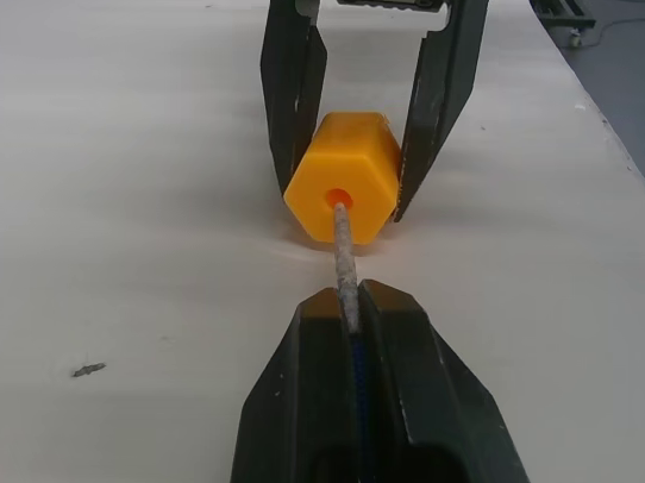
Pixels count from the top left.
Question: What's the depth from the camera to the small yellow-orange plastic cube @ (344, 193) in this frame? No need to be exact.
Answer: ~13 centimeters.

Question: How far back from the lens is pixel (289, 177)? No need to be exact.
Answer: ~14 centimeters.

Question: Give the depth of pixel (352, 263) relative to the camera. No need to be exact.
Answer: ~11 centimeters.

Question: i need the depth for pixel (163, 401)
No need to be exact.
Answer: ~10 centimeters.

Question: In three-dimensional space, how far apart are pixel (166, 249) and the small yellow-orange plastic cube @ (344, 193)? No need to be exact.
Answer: ~5 centimeters.

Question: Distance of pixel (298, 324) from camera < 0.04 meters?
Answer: No.

